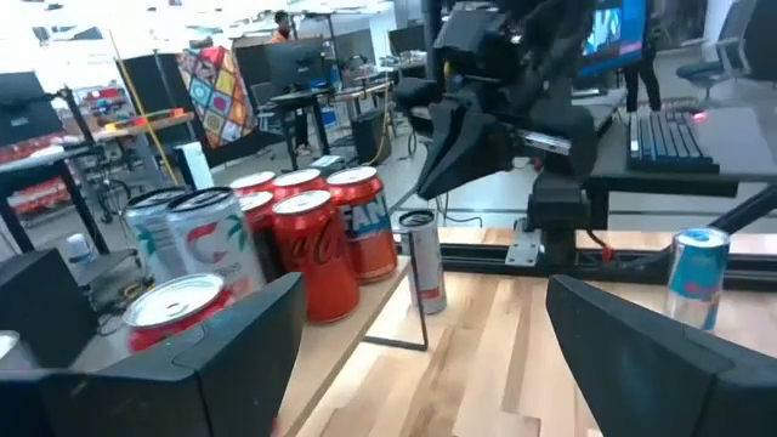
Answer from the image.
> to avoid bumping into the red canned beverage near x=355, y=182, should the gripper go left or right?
Right.
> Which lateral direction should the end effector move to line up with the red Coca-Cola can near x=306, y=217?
Left.
